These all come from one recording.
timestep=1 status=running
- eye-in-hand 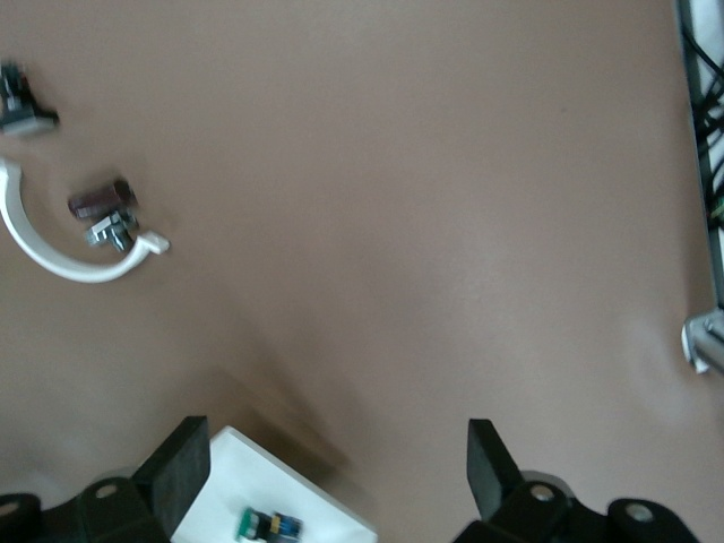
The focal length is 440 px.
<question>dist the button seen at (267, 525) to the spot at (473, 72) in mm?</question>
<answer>592</answer>
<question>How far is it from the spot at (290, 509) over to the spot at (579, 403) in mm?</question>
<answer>413</answer>
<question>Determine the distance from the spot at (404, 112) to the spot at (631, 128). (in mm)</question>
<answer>237</answer>
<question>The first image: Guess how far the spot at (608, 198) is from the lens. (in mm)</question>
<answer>481</answer>
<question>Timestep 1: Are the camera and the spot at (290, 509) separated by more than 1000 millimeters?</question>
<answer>no</answer>
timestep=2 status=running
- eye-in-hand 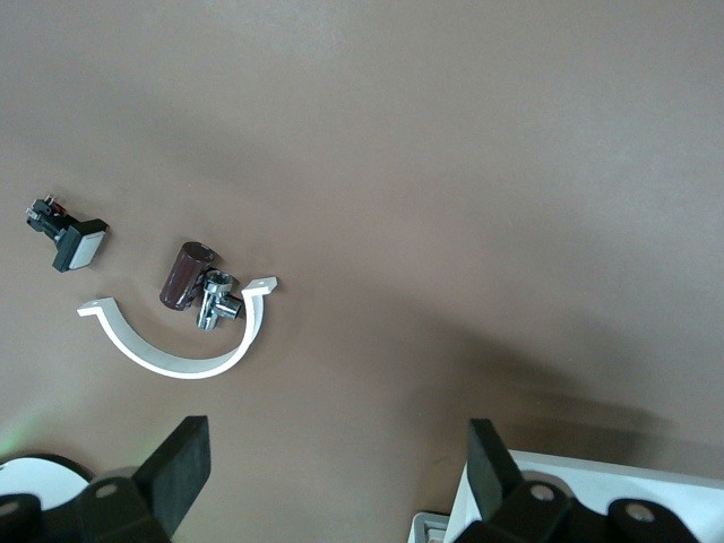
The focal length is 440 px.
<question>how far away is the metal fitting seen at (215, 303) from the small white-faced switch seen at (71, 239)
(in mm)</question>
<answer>135</answer>
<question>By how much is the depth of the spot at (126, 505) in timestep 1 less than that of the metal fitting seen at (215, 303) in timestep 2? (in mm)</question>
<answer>311</answer>
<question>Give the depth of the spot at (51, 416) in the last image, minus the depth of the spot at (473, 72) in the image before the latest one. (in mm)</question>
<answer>72</answer>
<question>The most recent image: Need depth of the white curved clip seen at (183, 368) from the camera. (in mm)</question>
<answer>448</answer>
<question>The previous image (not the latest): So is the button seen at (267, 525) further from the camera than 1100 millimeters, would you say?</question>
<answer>no</answer>
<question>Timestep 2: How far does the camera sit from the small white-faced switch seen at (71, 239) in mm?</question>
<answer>383</answer>
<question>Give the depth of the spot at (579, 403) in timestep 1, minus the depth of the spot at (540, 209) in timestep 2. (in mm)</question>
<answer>225</answer>
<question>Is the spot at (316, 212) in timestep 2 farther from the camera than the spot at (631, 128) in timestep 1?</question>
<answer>no</answer>
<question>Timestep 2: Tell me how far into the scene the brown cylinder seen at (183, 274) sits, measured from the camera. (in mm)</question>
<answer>393</answer>
